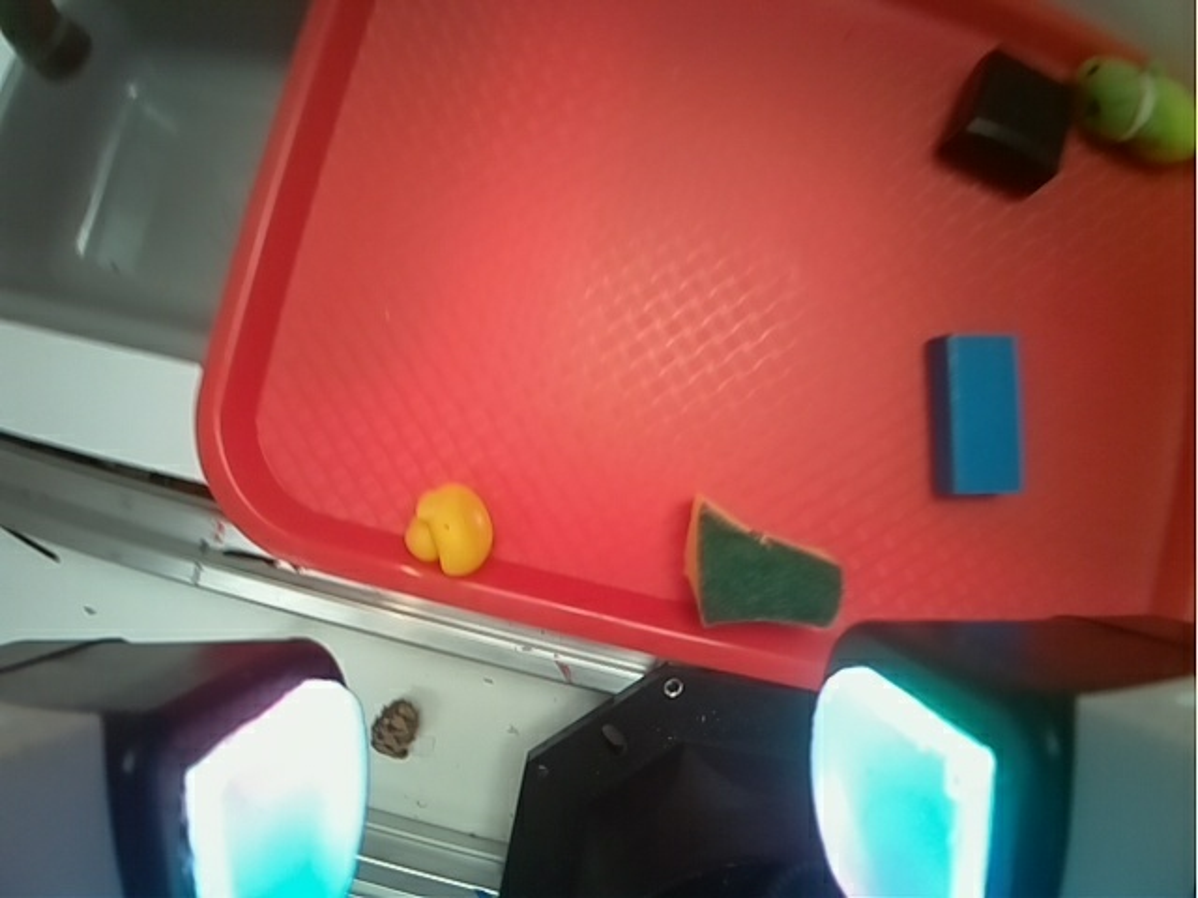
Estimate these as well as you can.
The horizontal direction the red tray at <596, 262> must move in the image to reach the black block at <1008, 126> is right.
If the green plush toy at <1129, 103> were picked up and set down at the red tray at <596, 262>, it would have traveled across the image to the left.
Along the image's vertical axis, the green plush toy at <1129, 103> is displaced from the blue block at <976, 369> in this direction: up.
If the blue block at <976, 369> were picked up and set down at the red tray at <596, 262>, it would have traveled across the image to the left.
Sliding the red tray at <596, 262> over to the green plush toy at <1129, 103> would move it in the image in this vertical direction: up.
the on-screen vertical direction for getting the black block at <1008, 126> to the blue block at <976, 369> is down
